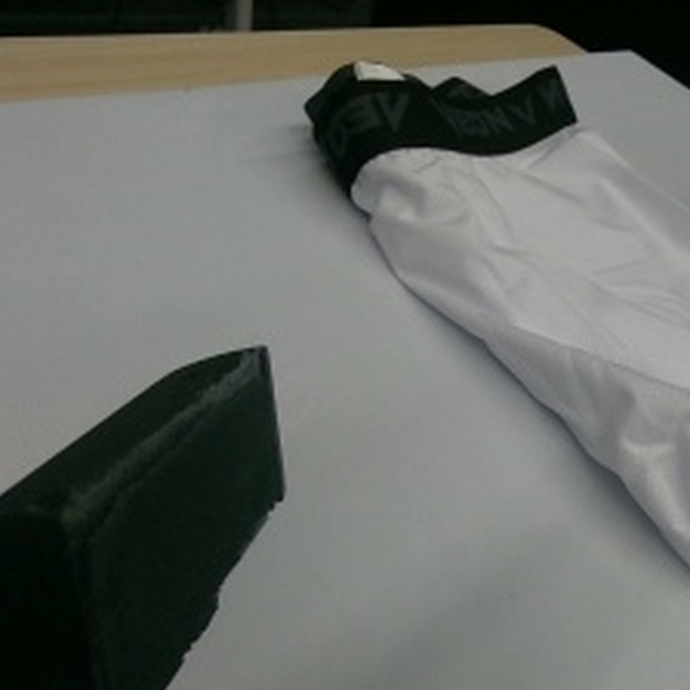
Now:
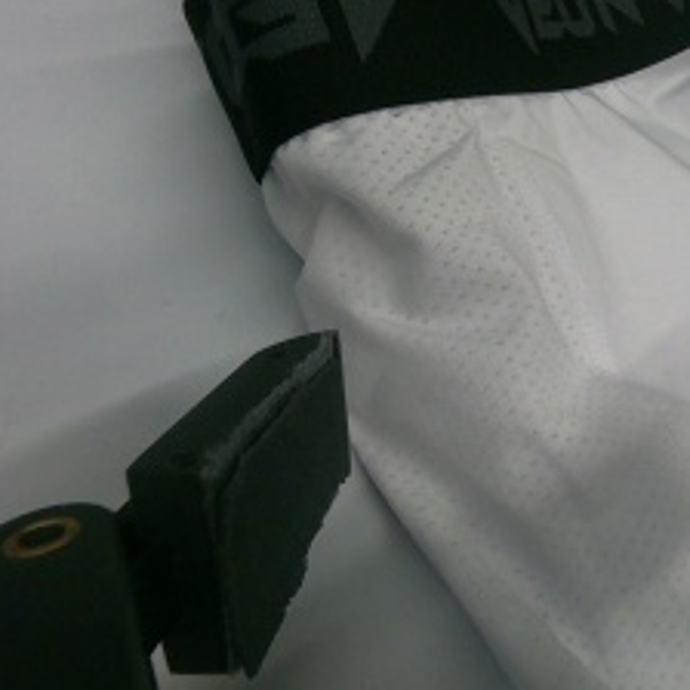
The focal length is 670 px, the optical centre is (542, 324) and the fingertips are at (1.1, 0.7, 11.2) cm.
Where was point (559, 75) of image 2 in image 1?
[474, 148]
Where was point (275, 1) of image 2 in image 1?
[361, 113]
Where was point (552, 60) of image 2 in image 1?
[470, 143]
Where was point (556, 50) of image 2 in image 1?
[471, 140]
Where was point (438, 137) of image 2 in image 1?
[426, 158]
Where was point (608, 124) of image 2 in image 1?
[502, 171]
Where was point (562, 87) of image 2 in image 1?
[477, 153]
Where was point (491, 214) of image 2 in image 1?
[450, 185]
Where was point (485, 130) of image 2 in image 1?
[444, 160]
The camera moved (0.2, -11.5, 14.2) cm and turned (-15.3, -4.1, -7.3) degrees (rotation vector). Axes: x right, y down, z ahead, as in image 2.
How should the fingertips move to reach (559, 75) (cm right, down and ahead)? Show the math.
Same point in image 1: (474, 148)
Lens distortion: small
With the camera's turn undone = (474, 148) rotated by (15.3, 4.1, 7.3) degrees = (555, -67)
Disparity in y = -67 - 75 = -142 px
Pixels from centre = -67 - 324 = -391 px
Depth = (focal length · move down - pixels from centre · move ahead) / disparity = (670 · (-11.5) - (-391) · 14.2) / (-142) = (-7705 - (-5552.2)) / (-142) = -2152.8 / (-142) = 15.2 cm
Right of the camera = (x - centre x) · depth / focal length = (559 - 542) · 15.2 / 670 = 0.4 cm
Down from the camera = (y - centre y) · depth / focal length = (75 - 324) · 15.2 / 670 = -5.6 cm
Offset = (right, down, depth) - fingertips = (0.4, -5.6, 15.2) - (1.1, 0.7, 11.2) = (-0.7, -6.3, 4.0) cm
Between the fingers? no
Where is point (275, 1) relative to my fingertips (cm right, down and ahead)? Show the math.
Same point in image 1: (361, 113)
Lens distortion: small
With the camera's turn undone = (361, 113) rotated by (15.3, 4.1, 7.3) degrees = (434, -124)
Disparity in x = 434 - 275 = 159 px
Pixels from centre = 434 - 542 = -108 px
Depth = (focal length · move right - pixels from centre · move ahead) / disparity = (670 · 0.2 - (-108) · 14.2) / 159 = (134 - (-1533.6)) / 159 = 1667.6 / 159 = 10.5 cm
Right of the camera = (x - centre x) · depth / focal length = (275 - 542) · 10.5 / 670 = -4.2 cm
Down from the camera = (y - centre y) · depth / focal length = (1 - 324) · 10.5 / 670 = -5.1 cm
Offset = (right, down, depth) - fingertips = (-4.2, -5.1, 10.5) - (1.1, 0.7, 11.2) = (-5.3, -5.8, -0.7) cm
Between the fingers? no
